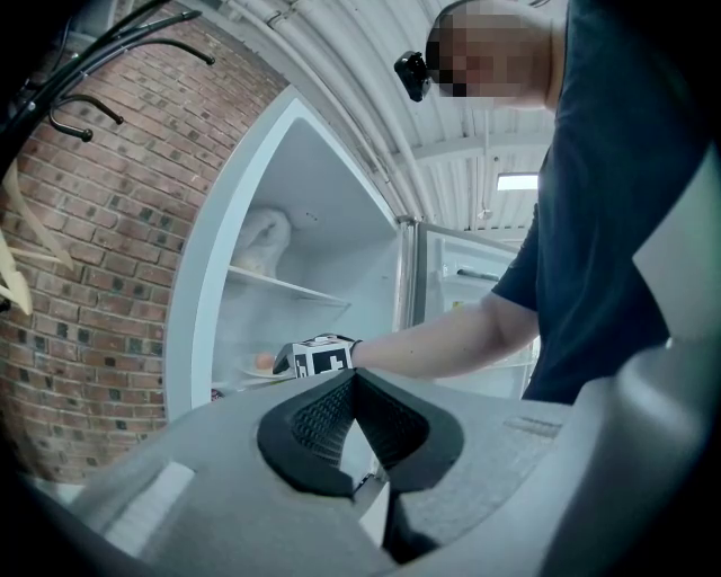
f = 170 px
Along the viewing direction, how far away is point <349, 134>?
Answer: approximately 122.6cm
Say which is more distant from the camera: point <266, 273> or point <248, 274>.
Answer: point <266, 273>
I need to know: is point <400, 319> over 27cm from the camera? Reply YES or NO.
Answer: YES
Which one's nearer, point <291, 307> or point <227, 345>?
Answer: point <227, 345>
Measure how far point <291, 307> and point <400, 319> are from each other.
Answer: approximately 46.1cm
